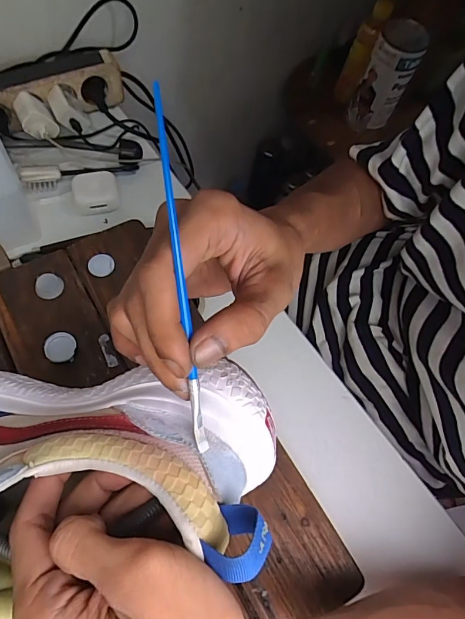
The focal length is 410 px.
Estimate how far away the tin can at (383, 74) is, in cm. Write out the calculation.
Edges: (414, 20), (356, 130)
Real size ≈ 23.5 cm
Apparent size = √((414 − 356)² + (130 − 20)²) = 124 px
Depth = focal length × real size ÷ apparent size = 410 × 23.5 ÷ 124 = 77.7 cm
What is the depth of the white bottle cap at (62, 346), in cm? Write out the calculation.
Edges: (43, 347), (76, 347)
Real size ≈ 3.2 cm
Apparent size = 76 − 43 = 33 px
Depth = focal length × real size ÷ apparent size = 410 × 3.2 ÷ 33 = 39.8 cm
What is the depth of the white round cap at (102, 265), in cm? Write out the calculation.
Edges: (87, 265), (115, 265)
Real size ≈ 2.9 cm
Apparent size = 115 − 87 = 28 px
Depth = focal length × real size ÷ apparent size = 410 × 2.9 ÷ 28 = 42.5 cm
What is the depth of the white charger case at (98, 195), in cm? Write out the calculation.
Edges: (71, 192), (119, 192)
Real size ≈ 5.8 cm
Apparent size = 119 − 71 = 48 px
Depth = focal length × real size ÷ apparent size = 410 × 5.8 ÷ 48 = 49.5 cm
